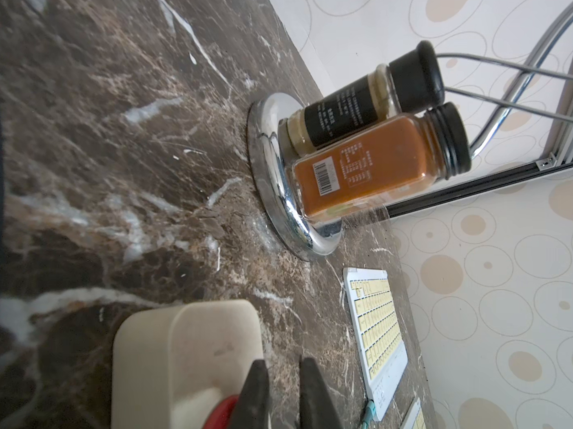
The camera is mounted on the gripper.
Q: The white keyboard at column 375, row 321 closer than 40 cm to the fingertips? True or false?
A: True
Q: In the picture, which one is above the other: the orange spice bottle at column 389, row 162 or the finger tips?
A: The orange spice bottle at column 389, row 162
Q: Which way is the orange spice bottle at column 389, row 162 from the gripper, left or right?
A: Right
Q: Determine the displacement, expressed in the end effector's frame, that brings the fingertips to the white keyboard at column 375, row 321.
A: 5.0 in to the right; 7.7 in down; 8.2 in forward
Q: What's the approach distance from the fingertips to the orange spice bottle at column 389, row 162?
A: 4.0 in
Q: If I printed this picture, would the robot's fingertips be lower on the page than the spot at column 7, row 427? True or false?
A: False
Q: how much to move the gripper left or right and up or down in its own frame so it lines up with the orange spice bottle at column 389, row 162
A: 2.6 in to the right; 1.6 in up
